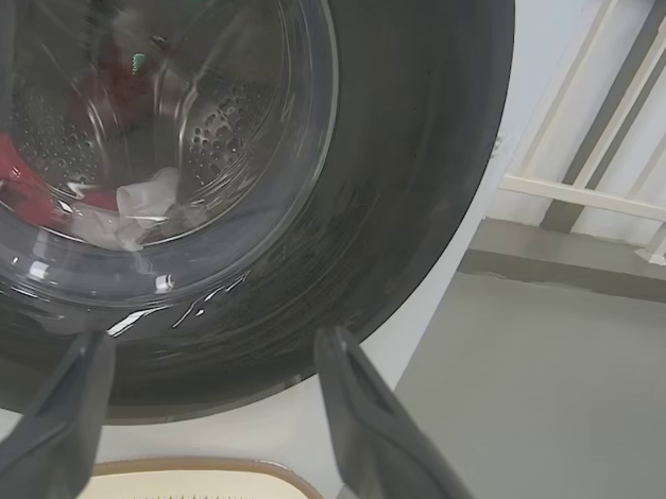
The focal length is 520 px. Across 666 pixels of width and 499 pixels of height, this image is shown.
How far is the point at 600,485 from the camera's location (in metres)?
0.852

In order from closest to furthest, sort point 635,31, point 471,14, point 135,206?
1. point 471,14
2. point 135,206
3. point 635,31

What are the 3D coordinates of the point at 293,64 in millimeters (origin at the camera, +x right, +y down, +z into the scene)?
(-25, -119, 333)

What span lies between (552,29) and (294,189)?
7.56 inches

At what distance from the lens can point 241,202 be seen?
1.274 feet

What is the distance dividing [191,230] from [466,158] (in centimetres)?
21.3

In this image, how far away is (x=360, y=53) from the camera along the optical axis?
30.5 centimetres

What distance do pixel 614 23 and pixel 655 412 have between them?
836mm

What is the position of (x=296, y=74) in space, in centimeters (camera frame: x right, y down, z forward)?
(-2.3, -11.2, 33.4)

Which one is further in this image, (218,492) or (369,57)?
(218,492)

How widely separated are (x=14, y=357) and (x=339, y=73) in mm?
291

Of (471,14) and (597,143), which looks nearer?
(471,14)

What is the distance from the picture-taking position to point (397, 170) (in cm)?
33.4

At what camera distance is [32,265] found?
0.356m

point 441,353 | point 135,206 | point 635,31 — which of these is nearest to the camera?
point 135,206

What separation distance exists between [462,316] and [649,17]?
2.587ft

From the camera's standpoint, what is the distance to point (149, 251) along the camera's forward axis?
1.367 feet

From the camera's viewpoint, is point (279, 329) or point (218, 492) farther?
point (218, 492)

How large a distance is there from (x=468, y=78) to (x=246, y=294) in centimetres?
19.6

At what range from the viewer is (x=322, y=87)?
0.324m

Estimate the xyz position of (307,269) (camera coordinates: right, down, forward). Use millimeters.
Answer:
(-18, 14, 355)

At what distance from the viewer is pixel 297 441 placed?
0.506 meters

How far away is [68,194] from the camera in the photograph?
1.314 ft
